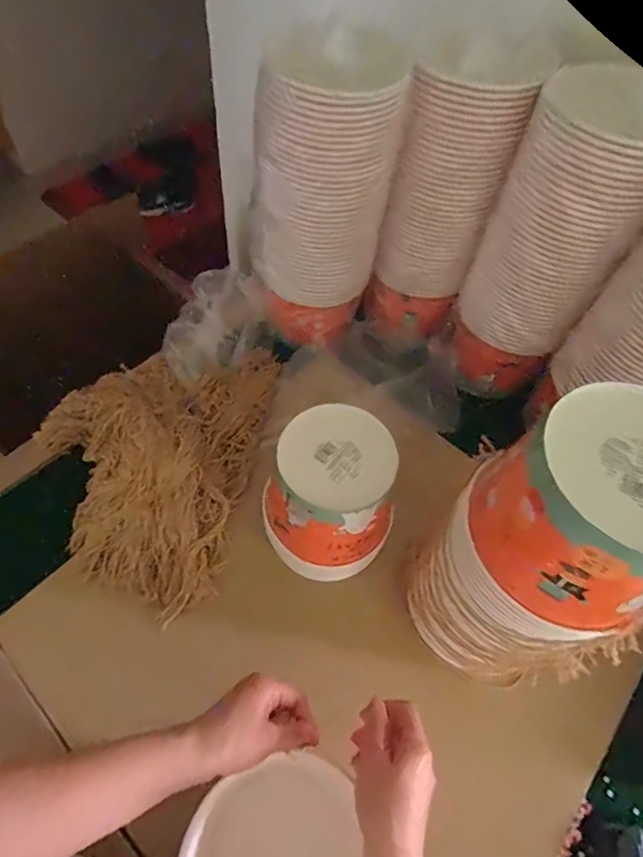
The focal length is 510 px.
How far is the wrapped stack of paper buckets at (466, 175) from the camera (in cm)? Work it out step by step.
Edge pixels: (498, 30), (370, 320)
Physical span ≈ 43.3 cm
Span in the image = √((498 − 370)² + (320 − 30)²) = 317 px
Depth = focal length × physical span ÷ span in the image = 510 × 43.3 ÷ 317 = 69.7 cm
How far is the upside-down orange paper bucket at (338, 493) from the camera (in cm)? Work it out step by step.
Edge pixels: (330, 403), (330, 582)
Physical span ≈ 20.8 cm
Span in the image = 582 − 403 = 179 px
Depth = focal length × physical span ÷ span in the image = 510 × 20.8 ÷ 179 = 59.3 cm
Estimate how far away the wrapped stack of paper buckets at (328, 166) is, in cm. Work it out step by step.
Edge pixels: (342, 23), (291, 342)
Physical span ≈ 44.1 cm
Span in the image = √((342 − 291)² + (342 − 23)²) = 323 px
Depth = focal length × physical span ÷ span in the image = 510 × 44.1 ÷ 323 = 69.6 cm
